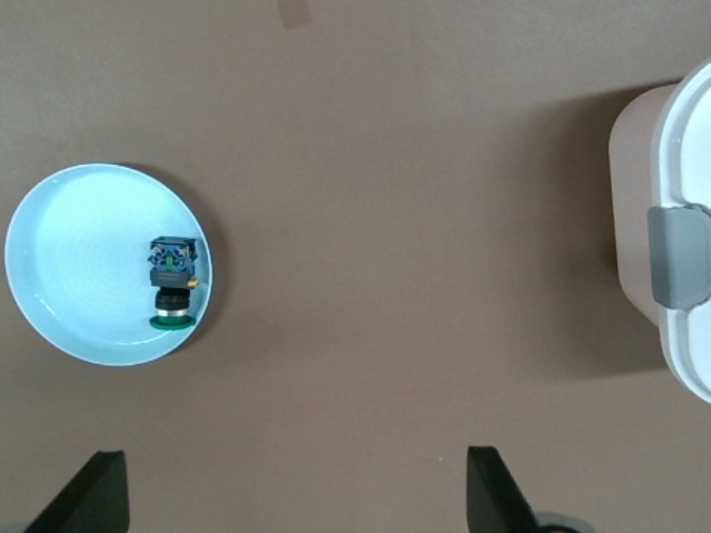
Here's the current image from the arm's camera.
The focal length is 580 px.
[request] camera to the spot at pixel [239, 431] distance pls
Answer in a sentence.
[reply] The depth is 0.563 metres.
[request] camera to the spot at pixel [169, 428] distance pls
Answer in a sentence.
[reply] The depth is 0.563 metres.
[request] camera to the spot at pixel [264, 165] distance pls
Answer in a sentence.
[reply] The depth is 0.497 metres.
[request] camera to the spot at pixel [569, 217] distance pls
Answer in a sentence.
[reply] The depth is 0.508 metres.
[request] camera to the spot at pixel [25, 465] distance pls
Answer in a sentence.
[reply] The depth is 0.575 metres.
